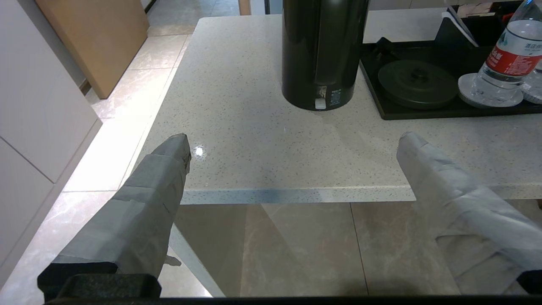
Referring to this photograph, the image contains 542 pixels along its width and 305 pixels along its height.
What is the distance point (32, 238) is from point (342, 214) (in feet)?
4.835

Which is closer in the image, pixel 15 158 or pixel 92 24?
pixel 15 158

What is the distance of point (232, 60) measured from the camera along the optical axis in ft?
2.030

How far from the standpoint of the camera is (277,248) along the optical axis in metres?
1.210

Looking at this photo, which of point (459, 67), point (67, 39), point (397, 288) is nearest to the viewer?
point (459, 67)

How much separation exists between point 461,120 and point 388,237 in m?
0.876

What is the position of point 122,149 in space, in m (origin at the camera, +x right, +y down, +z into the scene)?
(-0.902, -0.044, 1.653)

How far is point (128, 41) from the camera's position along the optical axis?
7.762 feet

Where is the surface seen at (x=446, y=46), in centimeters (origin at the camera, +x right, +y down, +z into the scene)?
(35.6, -22.5, 55.7)

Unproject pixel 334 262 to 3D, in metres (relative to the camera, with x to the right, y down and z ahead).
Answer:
(0.263, 0.442, 1.152)

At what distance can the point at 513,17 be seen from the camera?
402 mm

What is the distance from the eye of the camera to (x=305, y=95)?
459 millimetres

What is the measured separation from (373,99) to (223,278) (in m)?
0.644

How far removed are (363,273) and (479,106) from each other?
86.2cm

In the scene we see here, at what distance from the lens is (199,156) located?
0.425 metres

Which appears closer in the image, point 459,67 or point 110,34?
point 459,67

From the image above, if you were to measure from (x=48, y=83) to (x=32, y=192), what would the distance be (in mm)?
553

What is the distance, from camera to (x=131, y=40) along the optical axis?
2.417 metres

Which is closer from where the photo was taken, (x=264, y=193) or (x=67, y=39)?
(x=264, y=193)

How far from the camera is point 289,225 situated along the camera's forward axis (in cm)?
127.5

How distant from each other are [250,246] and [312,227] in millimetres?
294

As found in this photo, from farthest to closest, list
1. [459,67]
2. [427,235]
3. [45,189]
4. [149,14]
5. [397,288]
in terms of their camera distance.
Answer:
1. [149,14]
2. [45,189]
3. [427,235]
4. [397,288]
5. [459,67]

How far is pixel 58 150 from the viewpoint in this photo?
4.759 ft
